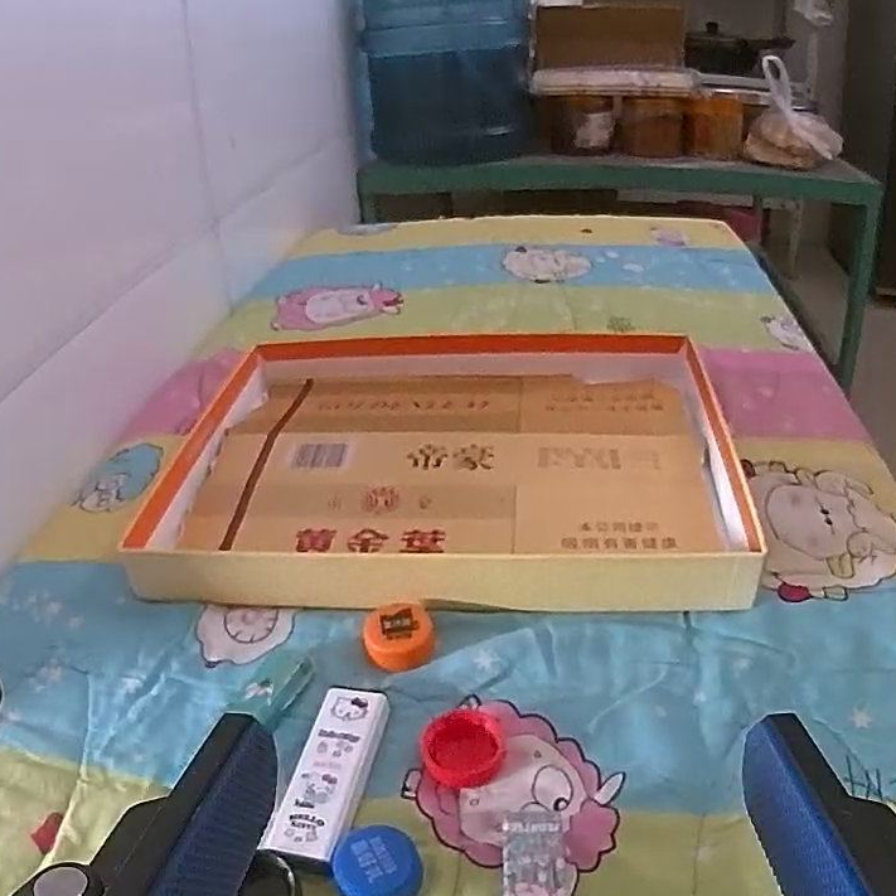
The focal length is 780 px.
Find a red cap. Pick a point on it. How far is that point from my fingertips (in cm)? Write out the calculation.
Where the fingertips would meet: at (522, 733), depth ≈ 12.9 cm
Red cap: at (463, 745), depth ≈ 28.8 cm
Forward = object depth - fingertip depth = 28.8 - 12.9 = 15.9 cm
Right of the fingertips ≈ -2.1 cm
Down from the fingertips ≈ 5.0 cm
Straight-line distance = √(forward² + right² + down²) = √(15.9² + (-2.1)² + 5.0²) = 16.8 cm
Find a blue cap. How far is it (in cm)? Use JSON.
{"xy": [378, 870], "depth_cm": 23.4}
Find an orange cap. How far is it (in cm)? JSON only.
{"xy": [400, 637], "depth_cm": 32.1}
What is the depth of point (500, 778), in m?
0.276
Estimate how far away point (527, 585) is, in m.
0.337
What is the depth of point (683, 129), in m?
1.096
